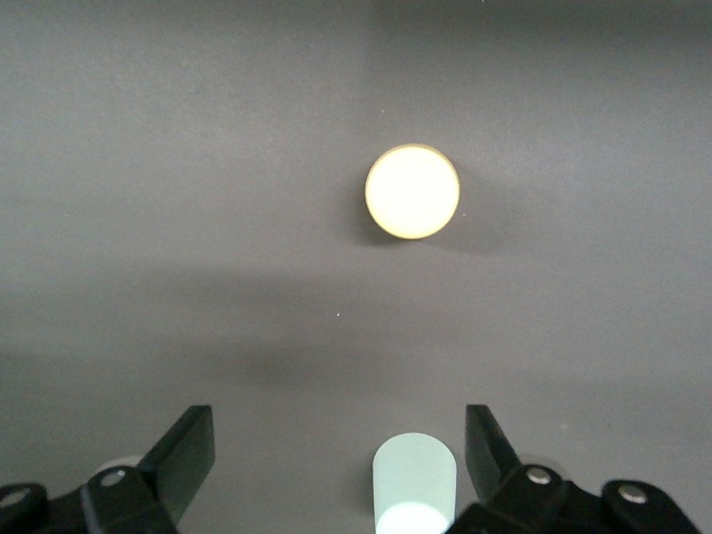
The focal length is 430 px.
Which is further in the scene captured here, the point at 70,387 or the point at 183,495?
the point at 70,387

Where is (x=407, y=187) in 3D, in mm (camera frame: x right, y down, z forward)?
(30, -51, 269)

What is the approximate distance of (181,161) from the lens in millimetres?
372

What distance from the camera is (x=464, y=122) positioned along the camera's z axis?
339 mm

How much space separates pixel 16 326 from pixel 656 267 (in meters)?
0.585

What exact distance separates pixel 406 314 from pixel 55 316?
1.110ft

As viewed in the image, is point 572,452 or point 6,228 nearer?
point 572,452

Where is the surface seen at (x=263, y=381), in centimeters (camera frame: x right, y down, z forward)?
(-8.9, 10.4, 39.9)

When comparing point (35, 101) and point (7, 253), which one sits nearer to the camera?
point (35, 101)

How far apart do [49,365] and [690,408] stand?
58.9cm

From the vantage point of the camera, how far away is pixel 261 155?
1.191 ft

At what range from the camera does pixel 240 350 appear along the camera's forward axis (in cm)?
39.6

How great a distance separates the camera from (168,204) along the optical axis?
0.380 m

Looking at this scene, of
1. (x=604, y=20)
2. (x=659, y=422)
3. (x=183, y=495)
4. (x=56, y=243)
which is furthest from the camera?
(x=56, y=243)

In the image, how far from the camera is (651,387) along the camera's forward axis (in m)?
0.357

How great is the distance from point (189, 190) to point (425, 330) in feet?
0.785

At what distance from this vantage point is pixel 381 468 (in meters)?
0.367

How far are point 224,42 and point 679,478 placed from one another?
20.99 inches

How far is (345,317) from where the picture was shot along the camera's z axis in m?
0.378

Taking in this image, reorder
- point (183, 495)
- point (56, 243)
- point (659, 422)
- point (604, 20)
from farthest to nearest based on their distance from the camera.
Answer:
point (56, 243), point (659, 422), point (604, 20), point (183, 495)

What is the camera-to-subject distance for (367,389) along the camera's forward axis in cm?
38.8

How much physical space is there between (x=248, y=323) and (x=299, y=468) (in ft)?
0.492

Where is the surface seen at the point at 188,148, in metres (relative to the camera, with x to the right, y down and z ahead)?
(-0.147, -0.104, 0.370)
